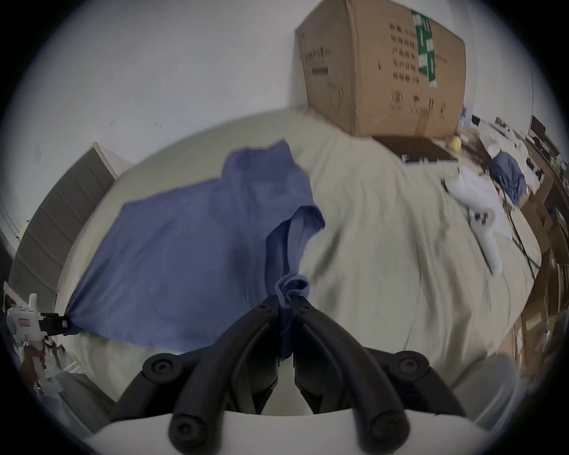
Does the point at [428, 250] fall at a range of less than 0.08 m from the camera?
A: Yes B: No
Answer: B
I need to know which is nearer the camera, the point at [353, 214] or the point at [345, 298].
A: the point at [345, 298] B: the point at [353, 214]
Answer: A
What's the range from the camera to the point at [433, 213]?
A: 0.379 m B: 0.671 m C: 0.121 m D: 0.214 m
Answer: D
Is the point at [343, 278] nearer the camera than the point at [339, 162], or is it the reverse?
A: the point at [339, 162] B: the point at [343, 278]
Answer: B
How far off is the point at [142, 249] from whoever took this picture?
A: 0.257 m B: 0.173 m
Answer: A
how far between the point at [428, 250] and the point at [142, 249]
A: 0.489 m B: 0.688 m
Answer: A
